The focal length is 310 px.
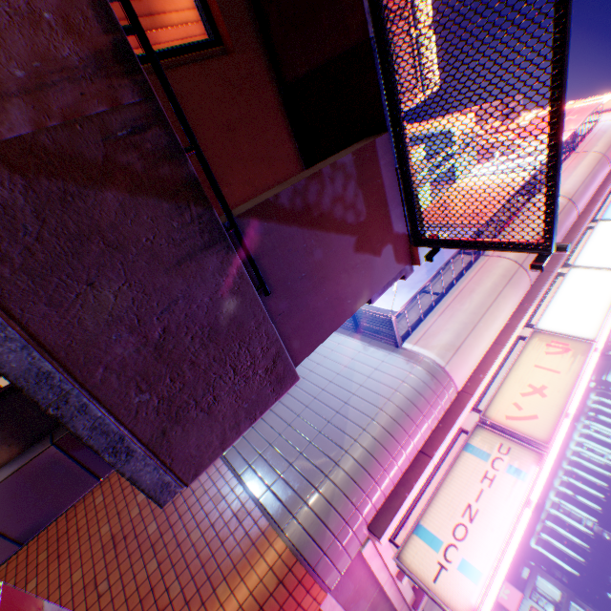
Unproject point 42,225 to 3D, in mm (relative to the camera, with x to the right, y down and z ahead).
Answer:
(-1120, -339, 1301)

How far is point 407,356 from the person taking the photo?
7121 mm

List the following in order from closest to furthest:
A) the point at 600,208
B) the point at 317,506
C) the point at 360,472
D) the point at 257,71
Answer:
the point at 257,71, the point at 317,506, the point at 360,472, the point at 600,208

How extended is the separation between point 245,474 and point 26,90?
6429mm

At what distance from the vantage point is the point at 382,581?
6164 mm

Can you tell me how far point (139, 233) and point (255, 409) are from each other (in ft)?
4.57

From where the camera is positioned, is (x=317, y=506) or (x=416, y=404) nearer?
(x=317, y=506)

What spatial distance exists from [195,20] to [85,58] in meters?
2.42

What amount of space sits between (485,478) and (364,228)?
614 cm

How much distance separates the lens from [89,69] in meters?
1.30

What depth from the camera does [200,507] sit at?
229 inches

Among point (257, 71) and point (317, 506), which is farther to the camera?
point (317, 506)

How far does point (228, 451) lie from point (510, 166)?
46.7ft

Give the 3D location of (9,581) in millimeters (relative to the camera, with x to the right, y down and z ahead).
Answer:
(-5754, 5365, 5930)

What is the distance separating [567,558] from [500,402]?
54.6 m

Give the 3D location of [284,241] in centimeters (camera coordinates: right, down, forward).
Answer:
(-15, -48, 225)

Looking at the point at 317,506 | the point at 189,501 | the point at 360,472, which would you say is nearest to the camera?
the point at 317,506

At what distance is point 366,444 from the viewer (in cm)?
580

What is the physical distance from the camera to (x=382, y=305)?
7531mm

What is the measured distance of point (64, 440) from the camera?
2.30 meters

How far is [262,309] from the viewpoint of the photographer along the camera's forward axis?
2.10 metres

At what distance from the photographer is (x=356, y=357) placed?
7676 millimetres

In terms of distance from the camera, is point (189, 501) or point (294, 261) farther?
point (189, 501)
